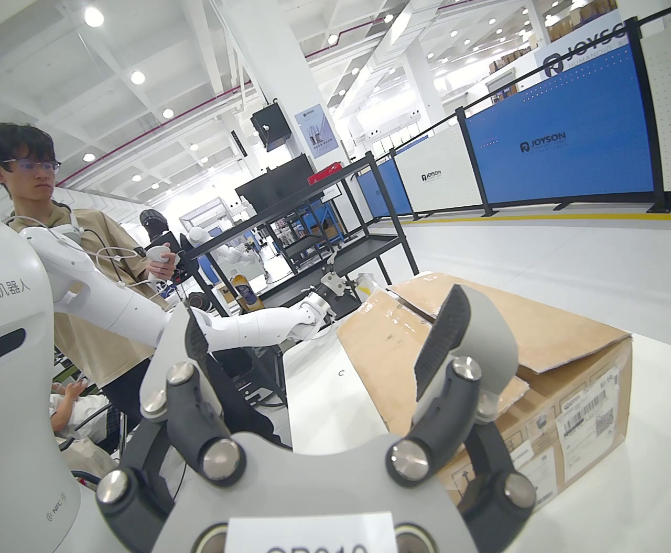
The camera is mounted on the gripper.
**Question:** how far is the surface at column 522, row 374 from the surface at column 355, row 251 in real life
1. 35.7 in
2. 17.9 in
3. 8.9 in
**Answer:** 1.

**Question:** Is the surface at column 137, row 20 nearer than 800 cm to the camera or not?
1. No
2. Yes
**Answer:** 2.

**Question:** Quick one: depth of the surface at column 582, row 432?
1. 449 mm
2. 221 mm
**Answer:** 2.

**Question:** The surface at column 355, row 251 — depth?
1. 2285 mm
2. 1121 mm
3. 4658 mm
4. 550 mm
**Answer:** 2.

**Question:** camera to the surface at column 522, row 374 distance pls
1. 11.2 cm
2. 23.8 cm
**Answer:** 2.

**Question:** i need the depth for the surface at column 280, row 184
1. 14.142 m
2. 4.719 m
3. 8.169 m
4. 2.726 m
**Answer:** 4.

